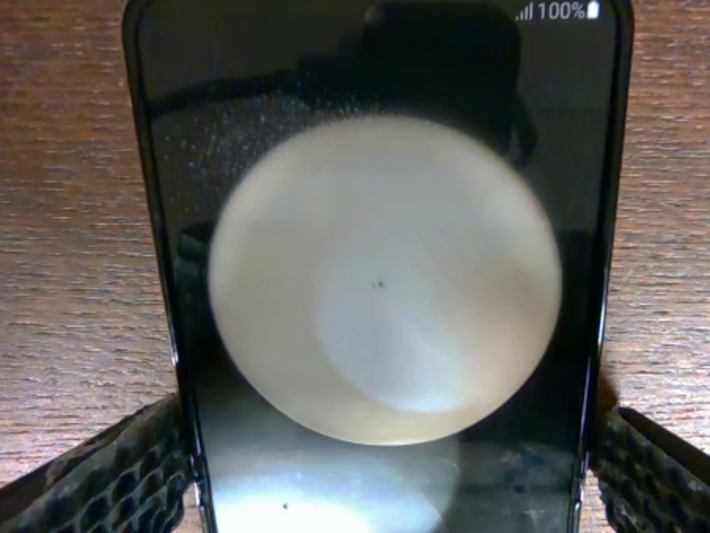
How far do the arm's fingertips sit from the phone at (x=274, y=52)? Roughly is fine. 7 centimeters
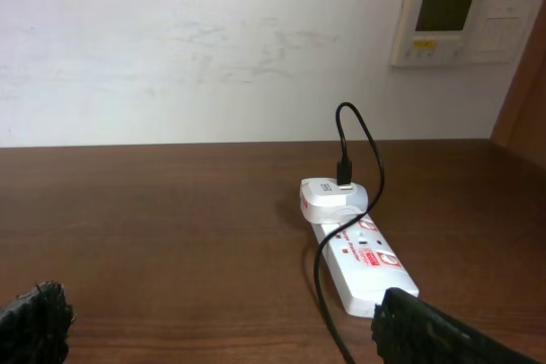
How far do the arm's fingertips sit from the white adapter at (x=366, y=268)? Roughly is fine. 25 centimeters
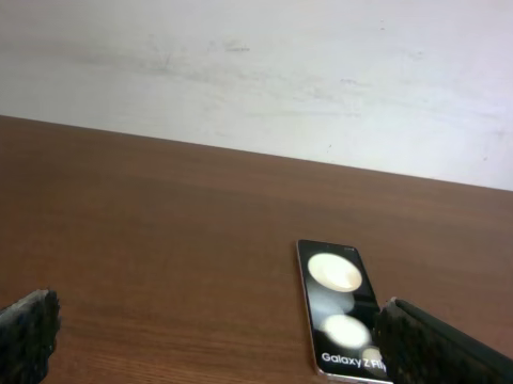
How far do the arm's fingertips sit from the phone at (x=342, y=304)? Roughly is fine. 27 centimeters
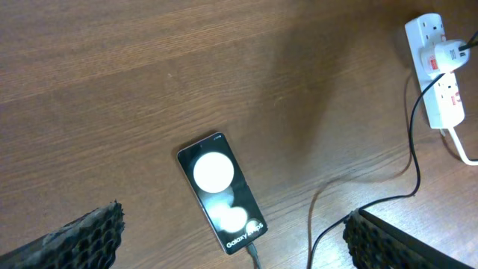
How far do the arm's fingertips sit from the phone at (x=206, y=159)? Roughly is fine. 24 centimeters
